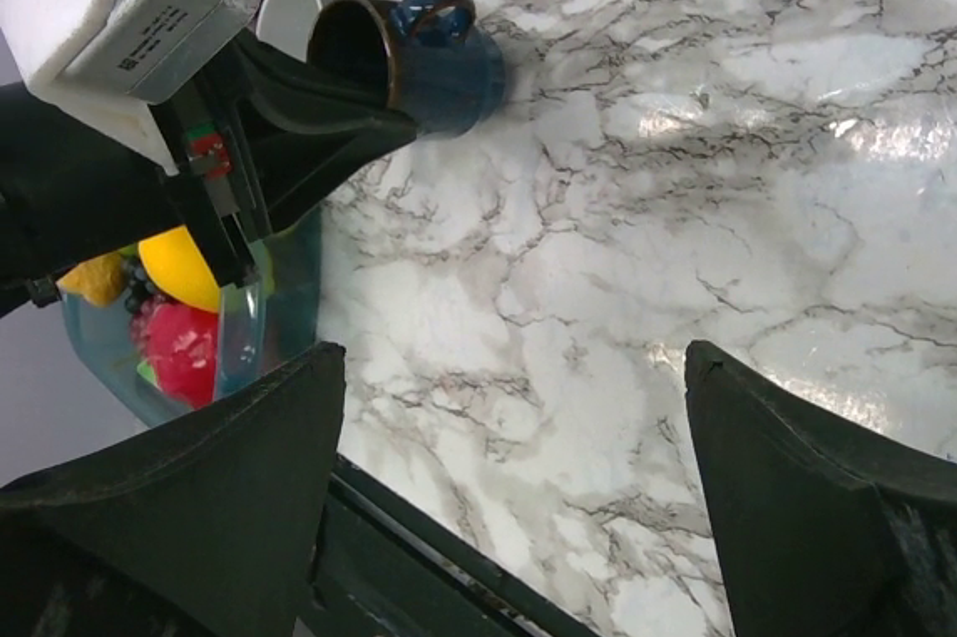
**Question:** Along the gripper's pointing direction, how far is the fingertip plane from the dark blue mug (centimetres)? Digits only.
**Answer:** 17.1

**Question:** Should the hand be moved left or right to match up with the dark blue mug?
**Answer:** left

